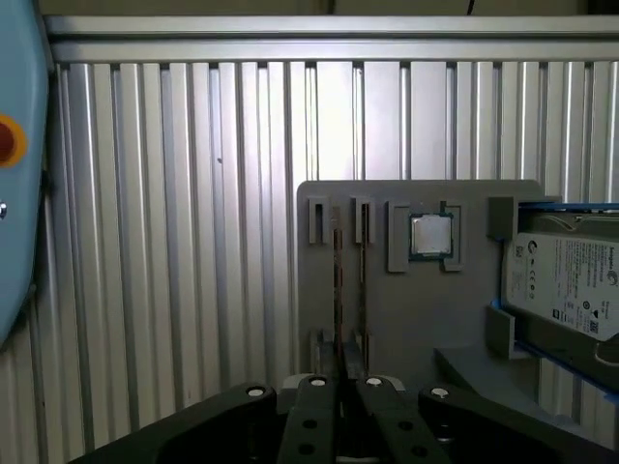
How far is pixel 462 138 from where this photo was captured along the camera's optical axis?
320 mm

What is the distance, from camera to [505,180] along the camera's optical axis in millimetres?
318

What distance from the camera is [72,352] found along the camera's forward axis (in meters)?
0.32

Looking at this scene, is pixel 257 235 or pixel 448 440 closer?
pixel 448 440

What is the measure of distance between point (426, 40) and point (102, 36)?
10.42 inches

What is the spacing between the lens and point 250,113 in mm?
315

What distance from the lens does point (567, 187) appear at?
1.072 feet

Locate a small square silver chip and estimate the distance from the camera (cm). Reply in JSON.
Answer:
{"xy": [429, 238], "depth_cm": 30.7}

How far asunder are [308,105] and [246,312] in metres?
0.18

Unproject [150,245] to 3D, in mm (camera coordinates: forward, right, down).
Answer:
(319, -134, 8)

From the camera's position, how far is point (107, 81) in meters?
0.31

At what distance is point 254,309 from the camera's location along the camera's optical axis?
0.33m

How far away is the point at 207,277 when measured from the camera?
32.3 centimetres

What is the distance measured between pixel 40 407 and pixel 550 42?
537 millimetres

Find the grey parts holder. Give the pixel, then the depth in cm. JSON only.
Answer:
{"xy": [406, 320], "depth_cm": 32.4}

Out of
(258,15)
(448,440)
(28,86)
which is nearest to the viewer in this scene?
(448,440)

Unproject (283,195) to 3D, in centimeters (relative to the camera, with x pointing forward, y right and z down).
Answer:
(31.9, -2.2, -3.4)

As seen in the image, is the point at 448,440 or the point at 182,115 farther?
the point at 182,115

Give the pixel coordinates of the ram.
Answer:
(338, 290)

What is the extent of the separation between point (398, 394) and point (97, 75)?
332mm
